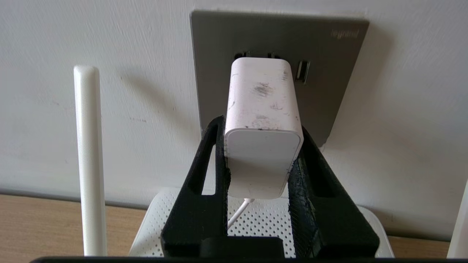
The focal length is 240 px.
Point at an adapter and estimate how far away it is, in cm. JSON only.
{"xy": [263, 110], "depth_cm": 9.2}
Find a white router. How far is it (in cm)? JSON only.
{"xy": [256, 223], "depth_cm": 19.5}
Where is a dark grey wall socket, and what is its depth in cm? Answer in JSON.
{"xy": [329, 73], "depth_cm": 12.1}
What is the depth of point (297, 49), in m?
0.115
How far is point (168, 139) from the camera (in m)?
0.176
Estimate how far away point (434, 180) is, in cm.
16.8
